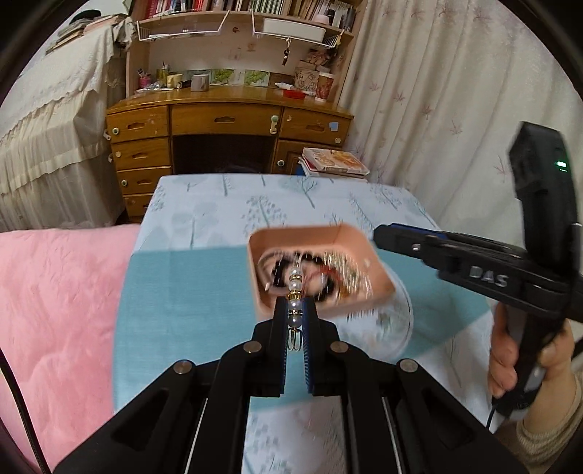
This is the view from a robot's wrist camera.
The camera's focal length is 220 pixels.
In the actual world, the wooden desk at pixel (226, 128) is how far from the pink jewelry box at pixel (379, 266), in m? roughly 0.884 m
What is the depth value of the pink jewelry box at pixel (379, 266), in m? roughly 0.295 m
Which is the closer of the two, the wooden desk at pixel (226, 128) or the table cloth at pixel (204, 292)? the table cloth
